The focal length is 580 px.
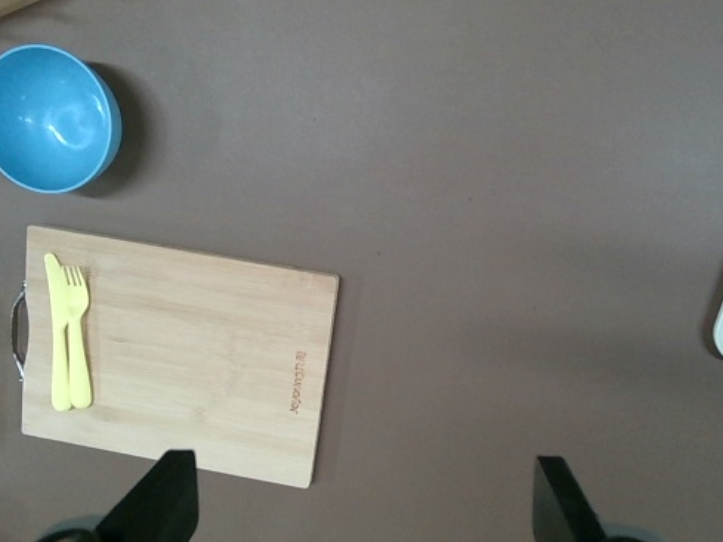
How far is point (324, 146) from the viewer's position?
57.5 cm

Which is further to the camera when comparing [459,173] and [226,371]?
[226,371]

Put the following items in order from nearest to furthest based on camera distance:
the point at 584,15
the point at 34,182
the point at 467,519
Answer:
the point at 584,15
the point at 34,182
the point at 467,519

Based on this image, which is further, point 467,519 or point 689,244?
point 467,519

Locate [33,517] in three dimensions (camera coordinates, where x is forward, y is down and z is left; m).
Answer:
(0.696, 0.290, 0.384)

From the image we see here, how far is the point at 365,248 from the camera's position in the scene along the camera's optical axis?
0.59m

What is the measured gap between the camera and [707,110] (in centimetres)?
52.0

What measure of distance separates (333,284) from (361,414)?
0.486 ft

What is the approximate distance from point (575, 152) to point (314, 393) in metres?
0.36

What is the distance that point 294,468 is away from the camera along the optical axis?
2.064 ft

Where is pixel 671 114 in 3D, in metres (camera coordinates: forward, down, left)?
(0.525, -0.150, -0.297)

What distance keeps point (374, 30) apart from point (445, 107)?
0.327ft

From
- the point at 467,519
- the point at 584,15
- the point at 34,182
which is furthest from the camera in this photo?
the point at 467,519

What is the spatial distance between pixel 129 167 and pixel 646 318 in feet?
1.81

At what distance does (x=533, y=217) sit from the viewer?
0.56m

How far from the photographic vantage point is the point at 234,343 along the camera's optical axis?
2.002 feet

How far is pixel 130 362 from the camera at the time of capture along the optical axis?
0.63 metres

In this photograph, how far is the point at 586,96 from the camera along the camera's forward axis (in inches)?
20.98

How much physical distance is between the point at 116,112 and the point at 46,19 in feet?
0.44

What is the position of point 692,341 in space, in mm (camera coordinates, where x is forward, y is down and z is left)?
(559, 73, -338)

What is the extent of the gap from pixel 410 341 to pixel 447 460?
13.9cm

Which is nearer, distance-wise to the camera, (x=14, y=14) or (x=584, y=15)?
(x=584, y=15)

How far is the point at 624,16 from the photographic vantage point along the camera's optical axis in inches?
20.31
